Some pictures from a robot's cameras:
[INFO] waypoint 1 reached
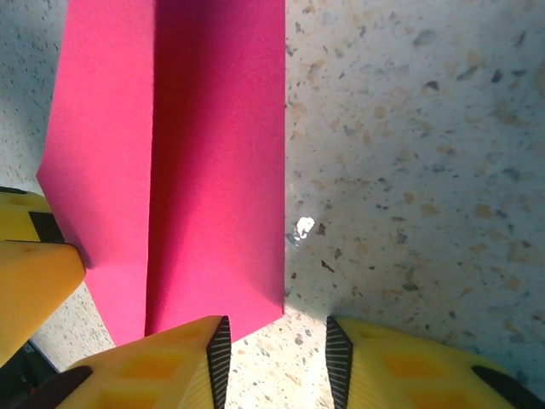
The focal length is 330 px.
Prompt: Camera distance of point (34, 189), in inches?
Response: Approx. 8.1 inches

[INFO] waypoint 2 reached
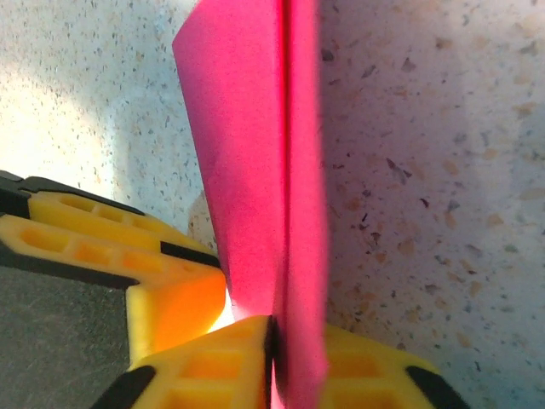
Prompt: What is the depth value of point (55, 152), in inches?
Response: Approx. 8.8 inches

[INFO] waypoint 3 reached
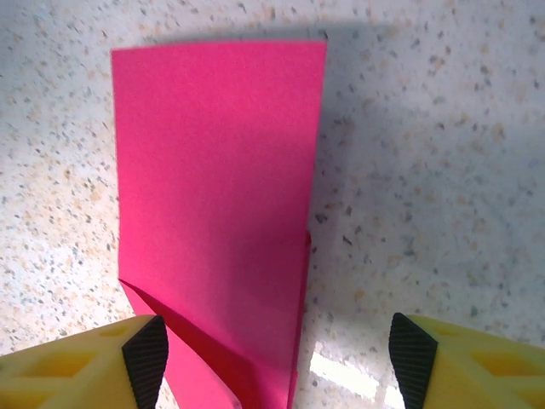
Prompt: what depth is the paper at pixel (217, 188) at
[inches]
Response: Approx. 4.9 inches

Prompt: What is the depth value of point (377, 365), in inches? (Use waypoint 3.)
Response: Approx. 4.5 inches

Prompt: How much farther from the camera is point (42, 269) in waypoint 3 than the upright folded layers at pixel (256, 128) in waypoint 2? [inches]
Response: 2.7 inches

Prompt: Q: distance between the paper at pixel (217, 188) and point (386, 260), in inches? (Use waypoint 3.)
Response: Approx. 2.6 inches

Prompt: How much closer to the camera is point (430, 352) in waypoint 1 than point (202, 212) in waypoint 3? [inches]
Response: 2.4 inches

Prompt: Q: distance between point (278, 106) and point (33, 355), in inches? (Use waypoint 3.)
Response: Approx. 3.7 inches

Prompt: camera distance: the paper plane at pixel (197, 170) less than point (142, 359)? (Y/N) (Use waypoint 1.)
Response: N

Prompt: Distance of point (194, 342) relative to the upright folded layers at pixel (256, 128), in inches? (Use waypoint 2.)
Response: Approx. 2.4 inches

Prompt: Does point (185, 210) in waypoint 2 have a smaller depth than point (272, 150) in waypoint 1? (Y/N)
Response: N

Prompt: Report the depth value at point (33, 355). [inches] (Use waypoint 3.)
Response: Approx. 2.6 inches

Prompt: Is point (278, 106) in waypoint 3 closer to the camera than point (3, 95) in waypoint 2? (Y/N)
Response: Y

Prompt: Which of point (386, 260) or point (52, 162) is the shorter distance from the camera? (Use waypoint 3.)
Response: Point (386, 260)

